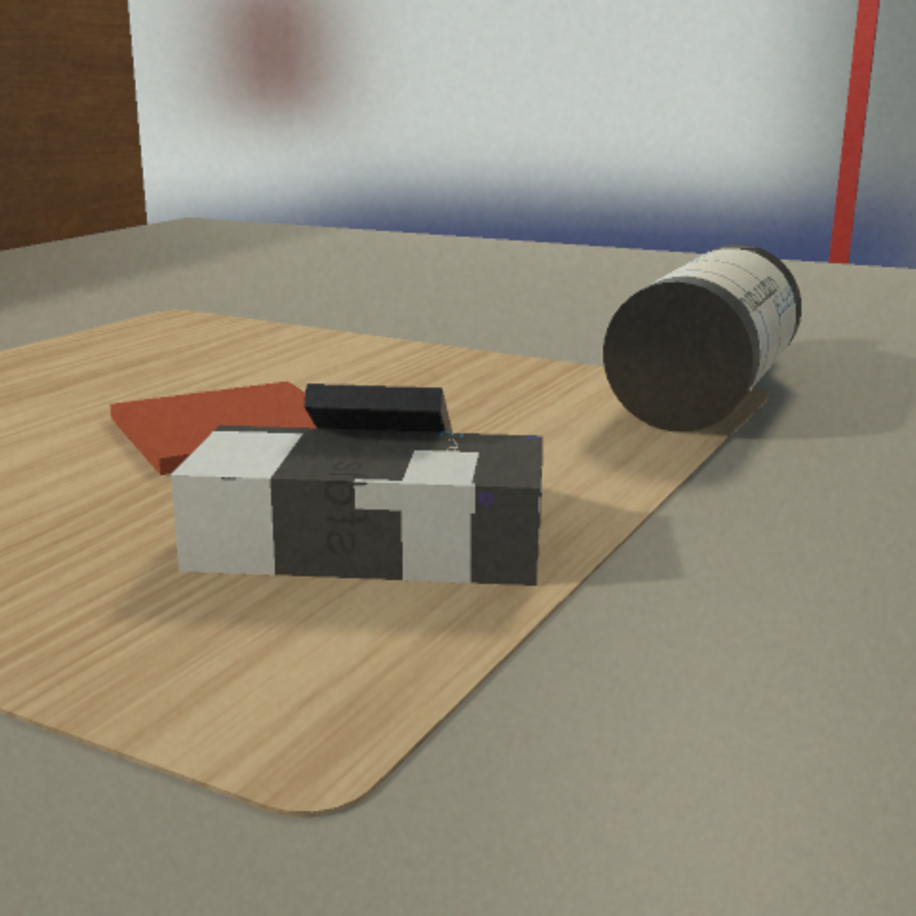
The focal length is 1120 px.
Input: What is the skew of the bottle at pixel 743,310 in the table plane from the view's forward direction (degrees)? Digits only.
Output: 26
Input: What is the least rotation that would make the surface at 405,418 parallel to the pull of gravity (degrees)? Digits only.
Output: 51
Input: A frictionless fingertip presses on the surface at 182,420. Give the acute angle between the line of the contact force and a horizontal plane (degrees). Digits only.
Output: 90
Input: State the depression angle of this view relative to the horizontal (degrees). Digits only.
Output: 19
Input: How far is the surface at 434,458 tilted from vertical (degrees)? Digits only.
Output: 90
